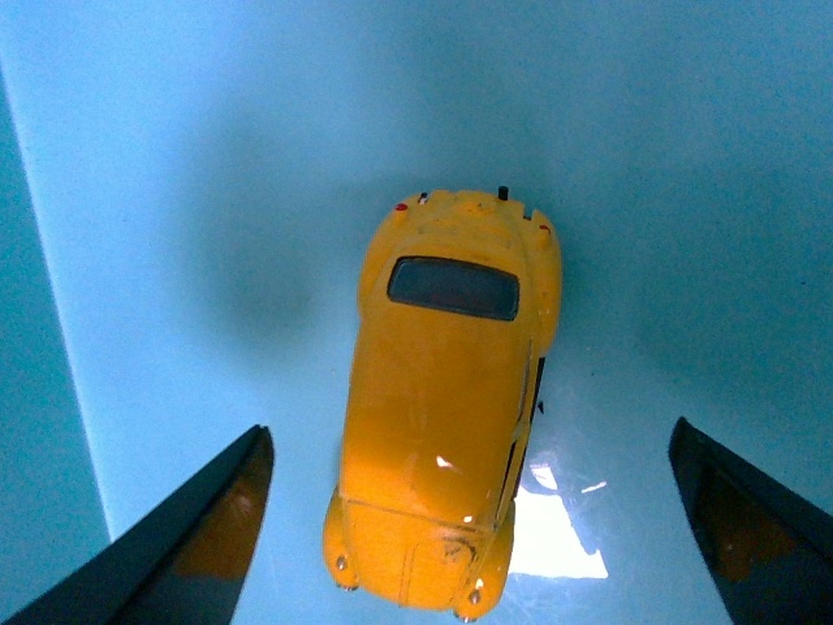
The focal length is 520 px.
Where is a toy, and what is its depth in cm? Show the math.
Position in the image: (461, 274)
Opposite edges: (351, 378), (532, 414)
Size in the image = √((532 - 351)² + (414 - 378)²) = 185 px
Real size ≈ 3.7 cm
Depth = focal length · real size / size in the image = 520 · 3.7 / 185 = 10.4 cm
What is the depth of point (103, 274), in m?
0.160
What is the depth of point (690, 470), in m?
0.094
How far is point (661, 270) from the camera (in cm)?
12.8
